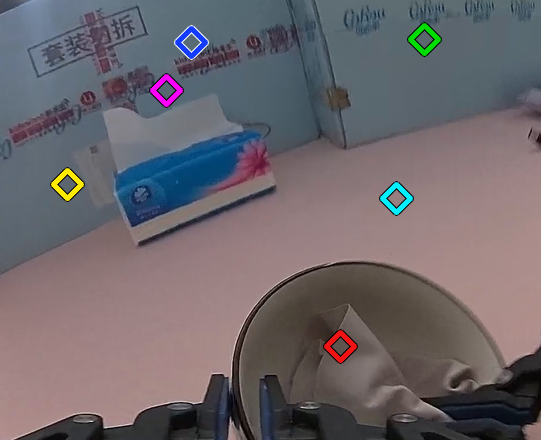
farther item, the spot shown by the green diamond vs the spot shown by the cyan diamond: The spot shown by the green diamond
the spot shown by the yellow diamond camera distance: 18 in
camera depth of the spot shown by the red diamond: 7 in
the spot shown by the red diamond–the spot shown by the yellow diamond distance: 16 in
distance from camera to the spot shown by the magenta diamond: 19 in
